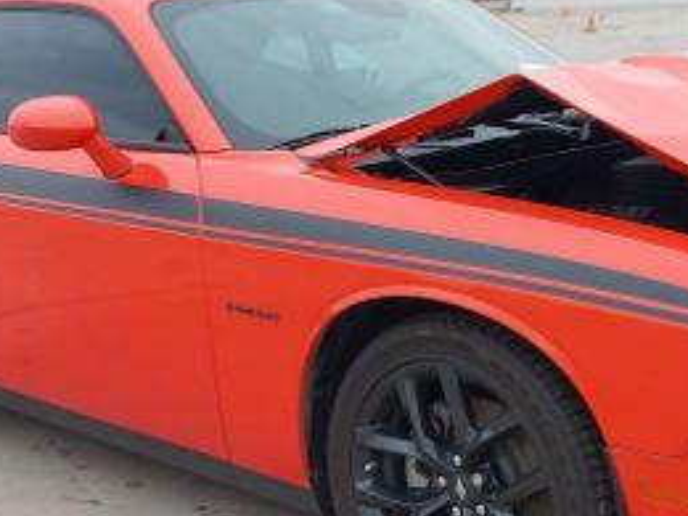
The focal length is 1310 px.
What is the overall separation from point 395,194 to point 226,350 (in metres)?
0.61

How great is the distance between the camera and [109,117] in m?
3.44

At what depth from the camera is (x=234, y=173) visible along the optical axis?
3058mm

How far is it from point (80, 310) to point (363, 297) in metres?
1.04

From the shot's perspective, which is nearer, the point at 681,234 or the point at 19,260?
the point at 681,234

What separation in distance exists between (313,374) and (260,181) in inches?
17.8

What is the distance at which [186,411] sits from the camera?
326 centimetres

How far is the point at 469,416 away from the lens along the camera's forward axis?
2.62m

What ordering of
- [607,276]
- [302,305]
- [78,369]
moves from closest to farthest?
1. [607,276]
2. [302,305]
3. [78,369]

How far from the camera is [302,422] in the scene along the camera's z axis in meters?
2.96

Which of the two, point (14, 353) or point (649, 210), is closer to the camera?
point (649, 210)

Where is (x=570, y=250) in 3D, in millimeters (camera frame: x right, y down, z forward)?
(419, -14, 2425)

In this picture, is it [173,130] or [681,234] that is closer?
[681,234]

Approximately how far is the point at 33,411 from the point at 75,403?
0.29 metres

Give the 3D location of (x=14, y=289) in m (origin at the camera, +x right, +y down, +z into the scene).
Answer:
(-0.91, 0.09, 3.69)

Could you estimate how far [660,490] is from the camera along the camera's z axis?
7.53ft

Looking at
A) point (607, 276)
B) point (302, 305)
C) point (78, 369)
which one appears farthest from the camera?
point (78, 369)

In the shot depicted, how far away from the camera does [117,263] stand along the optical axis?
3.31m

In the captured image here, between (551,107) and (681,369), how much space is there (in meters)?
0.81

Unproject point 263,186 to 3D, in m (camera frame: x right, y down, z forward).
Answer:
(-0.18, -0.16, 2.98)

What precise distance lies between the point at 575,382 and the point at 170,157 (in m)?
1.26

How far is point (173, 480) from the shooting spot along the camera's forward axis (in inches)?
154

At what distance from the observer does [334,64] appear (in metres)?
3.55
